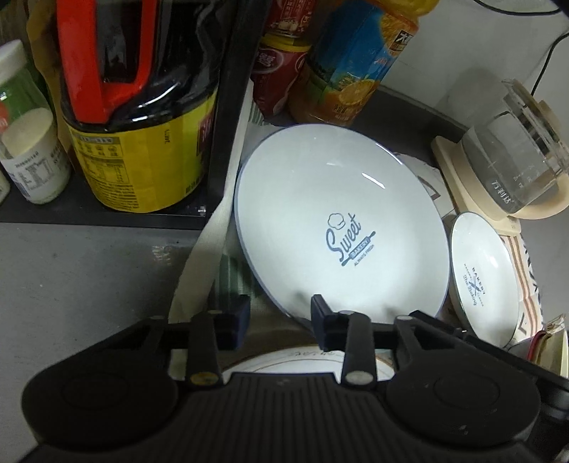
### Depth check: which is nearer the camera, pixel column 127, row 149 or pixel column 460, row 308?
Pixel column 127, row 149

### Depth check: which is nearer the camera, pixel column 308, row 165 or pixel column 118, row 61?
Pixel column 118, row 61

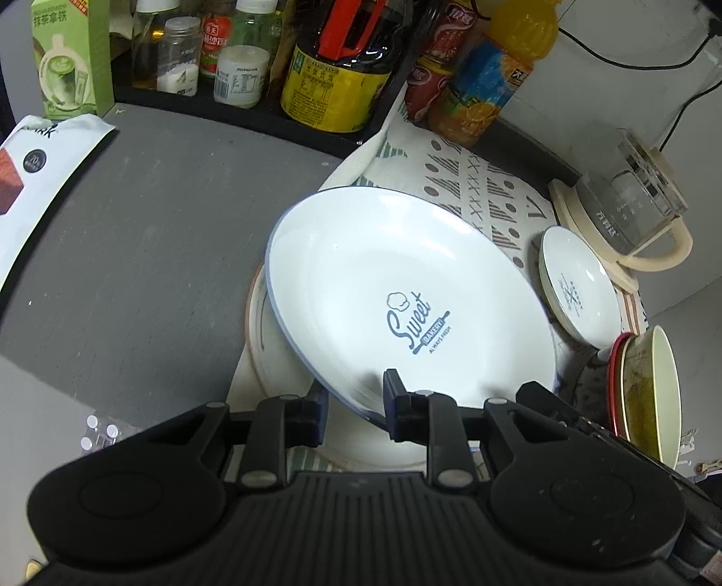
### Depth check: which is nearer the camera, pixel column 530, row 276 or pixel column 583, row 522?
Pixel column 583, row 522

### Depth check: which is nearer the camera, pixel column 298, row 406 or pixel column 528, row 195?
Pixel column 298, row 406

